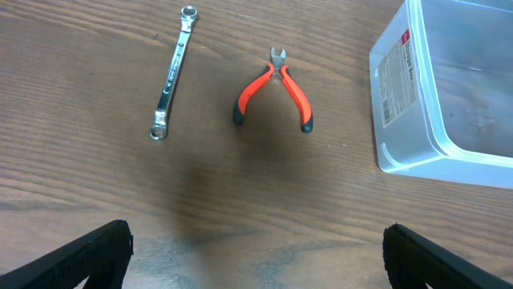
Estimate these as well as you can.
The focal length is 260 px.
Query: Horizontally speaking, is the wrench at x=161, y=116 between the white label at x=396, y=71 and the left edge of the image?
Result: Yes.
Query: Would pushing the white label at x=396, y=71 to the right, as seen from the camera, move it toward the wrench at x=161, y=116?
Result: No.
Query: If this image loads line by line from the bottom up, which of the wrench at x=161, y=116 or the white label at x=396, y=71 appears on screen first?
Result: The wrench.
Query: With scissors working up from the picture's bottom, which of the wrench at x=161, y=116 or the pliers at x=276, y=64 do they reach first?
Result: The wrench.
